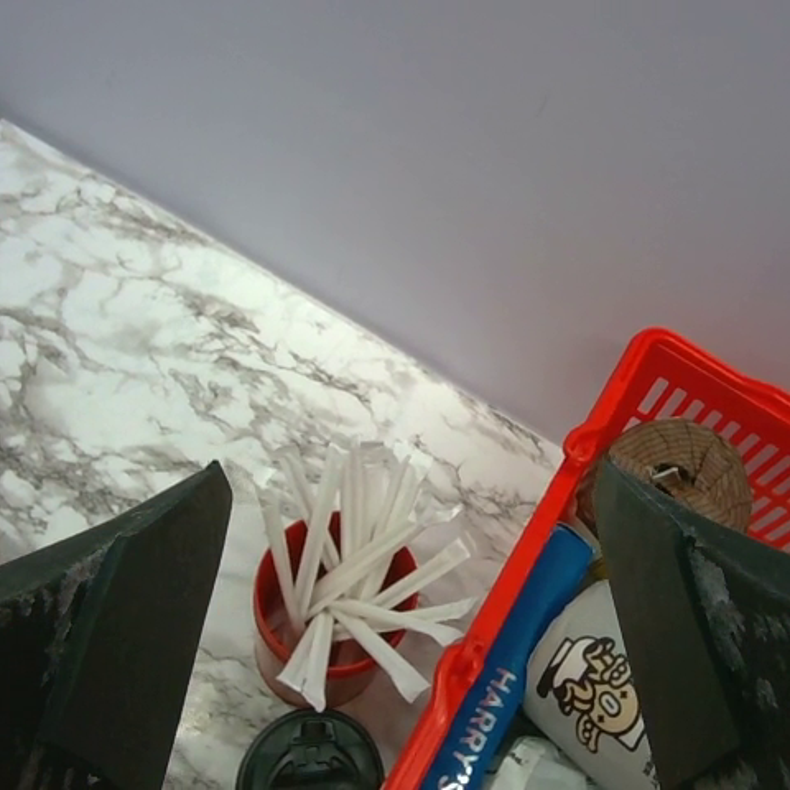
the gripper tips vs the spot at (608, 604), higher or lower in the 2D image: Higher.
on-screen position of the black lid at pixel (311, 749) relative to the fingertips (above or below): Below.
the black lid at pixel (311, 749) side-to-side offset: Left by 0.07 metres.
